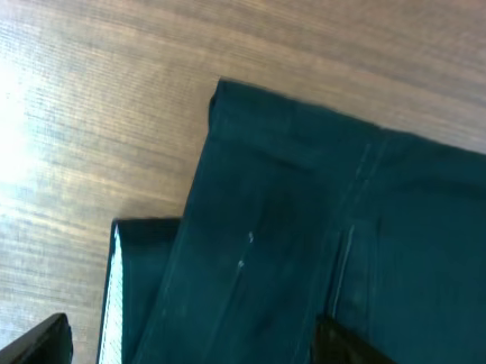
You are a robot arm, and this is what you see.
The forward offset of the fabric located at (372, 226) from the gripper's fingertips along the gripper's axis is five inches.
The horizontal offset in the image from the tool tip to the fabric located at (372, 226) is four inches right.
